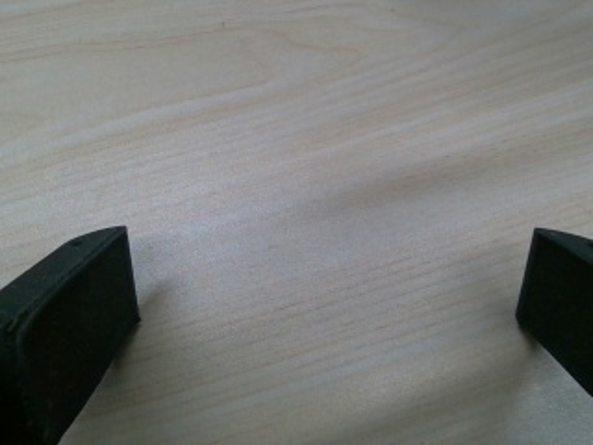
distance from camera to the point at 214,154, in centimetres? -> about 11.7 centimetres
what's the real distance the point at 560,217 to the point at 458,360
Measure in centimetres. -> about 5.1 centimetres
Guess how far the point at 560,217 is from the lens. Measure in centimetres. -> about 11.0 centimetres
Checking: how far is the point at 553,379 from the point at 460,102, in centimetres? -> about 8.2 centimetres
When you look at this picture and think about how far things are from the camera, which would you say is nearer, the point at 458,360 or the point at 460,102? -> the point at 458,360
